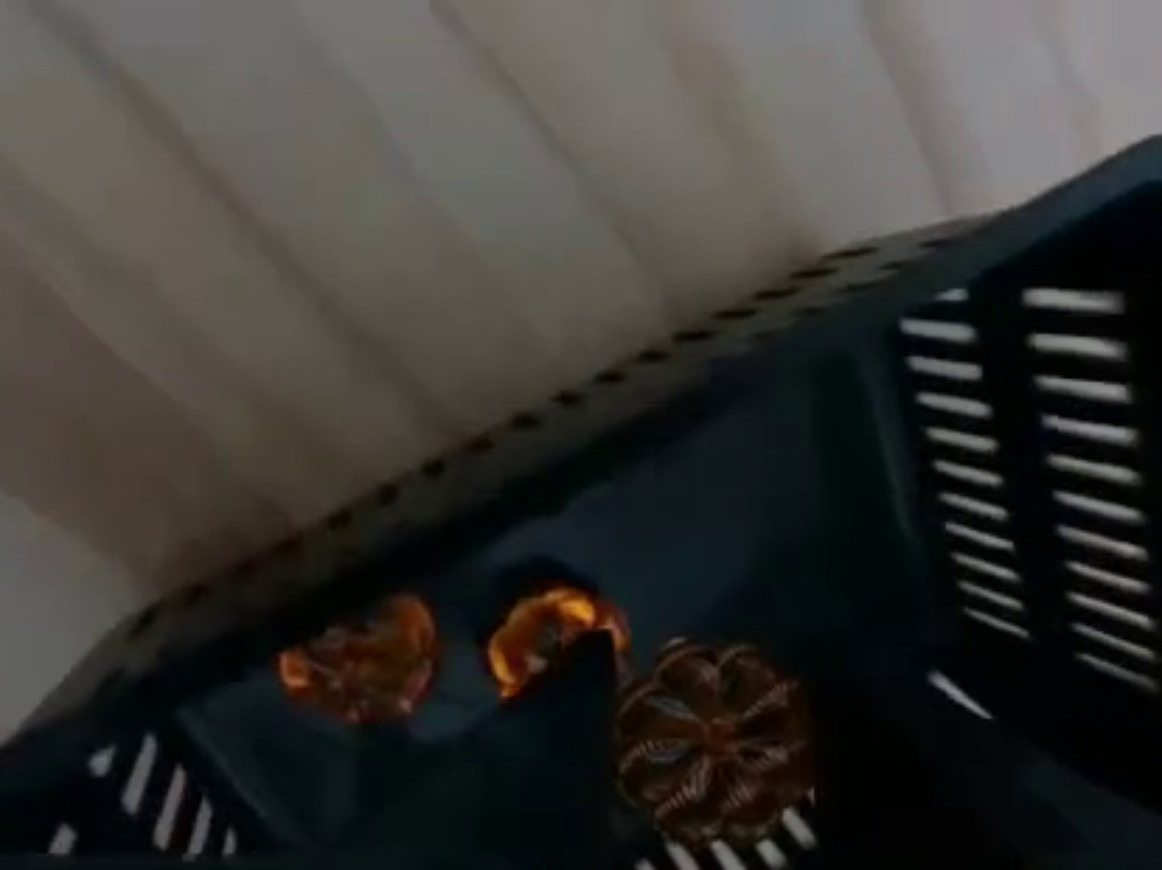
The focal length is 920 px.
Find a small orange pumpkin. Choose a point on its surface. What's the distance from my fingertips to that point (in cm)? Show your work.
Where the fingertips would meet: pixel (708, 666), depth: about 10.9 cm
Small orange pumpkin: pixel (537, 627), depth: about 14.4 cm
Ahead = object depth - fingertip depth = 14.4 - 10.9 = 3.5 cm
Right of the fingertips: about -2.3 cm
Down from the fingertips: about 0.0 cm
Total distance = sqrt(ahead^2 + right^2 + down^2) = sqrt(3.5^2 + (-2.3)^2 + 0.0^2) = 4.2 cm
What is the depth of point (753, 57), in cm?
13.7
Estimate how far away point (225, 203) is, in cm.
11.7
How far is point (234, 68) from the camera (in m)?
0.113
